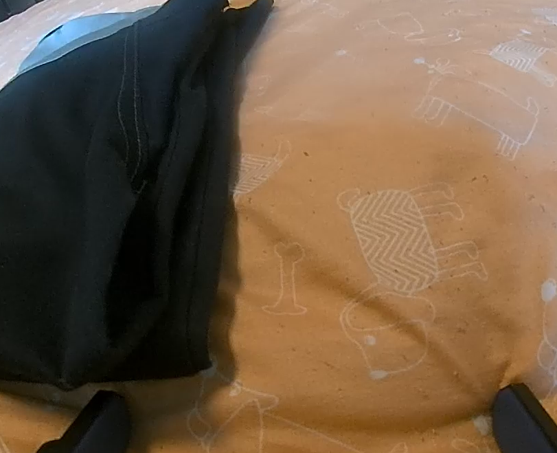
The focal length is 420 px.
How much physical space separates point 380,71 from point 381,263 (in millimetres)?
101

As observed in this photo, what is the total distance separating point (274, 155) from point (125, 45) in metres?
0.109

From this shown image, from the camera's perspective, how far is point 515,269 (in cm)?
9.5

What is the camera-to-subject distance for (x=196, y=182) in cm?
13.5

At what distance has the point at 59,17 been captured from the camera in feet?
1.876

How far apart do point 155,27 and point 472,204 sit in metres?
0.175

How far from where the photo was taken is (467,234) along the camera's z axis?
0.105m

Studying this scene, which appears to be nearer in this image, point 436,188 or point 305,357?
point 305,357

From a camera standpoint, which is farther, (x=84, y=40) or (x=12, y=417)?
(x=84, y=40)

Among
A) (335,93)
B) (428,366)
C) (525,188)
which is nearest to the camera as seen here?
(428,366)

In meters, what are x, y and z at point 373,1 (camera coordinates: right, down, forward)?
(0.057, -0.144, 0.236)

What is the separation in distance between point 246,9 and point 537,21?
173 mm

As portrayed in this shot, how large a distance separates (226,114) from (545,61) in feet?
0.475

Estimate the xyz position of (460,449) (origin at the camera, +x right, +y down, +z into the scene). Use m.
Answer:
(0.039, 0.047, 0.075)

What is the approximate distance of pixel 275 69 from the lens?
194mm

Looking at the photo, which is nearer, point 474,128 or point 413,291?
point 413,291

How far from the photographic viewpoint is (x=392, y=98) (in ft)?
0.504

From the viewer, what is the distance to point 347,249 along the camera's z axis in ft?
0.365

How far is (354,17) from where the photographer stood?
221 mm

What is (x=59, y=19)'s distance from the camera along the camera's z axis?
55.6cm

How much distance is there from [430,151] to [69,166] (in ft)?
0.404

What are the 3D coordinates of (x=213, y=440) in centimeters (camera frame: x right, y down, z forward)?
(-1.6, 4.9, 8.8)

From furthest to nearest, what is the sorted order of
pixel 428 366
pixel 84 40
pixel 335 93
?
pixel 84 40 > pixel 335 93 > pixel 428 366
